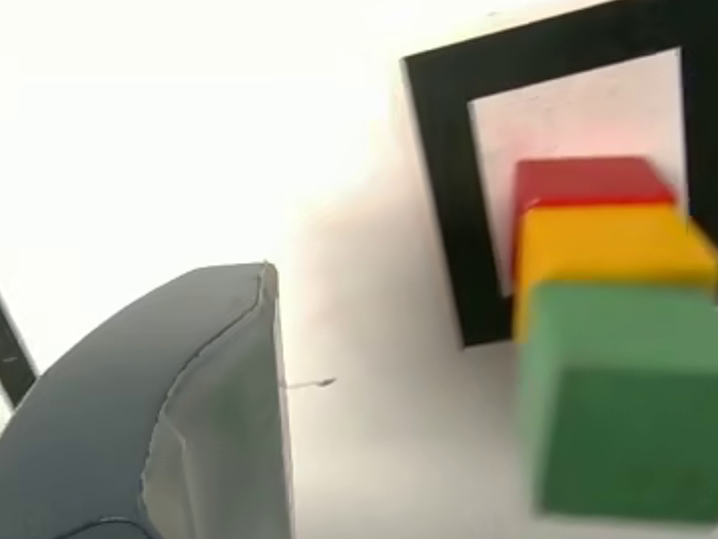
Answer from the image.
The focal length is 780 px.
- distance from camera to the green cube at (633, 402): 6.4 in
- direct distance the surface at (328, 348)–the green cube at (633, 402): 5.9 in
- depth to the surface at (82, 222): 11.0 in
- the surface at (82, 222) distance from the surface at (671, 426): 8.2 in
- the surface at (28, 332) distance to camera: 11.8 in
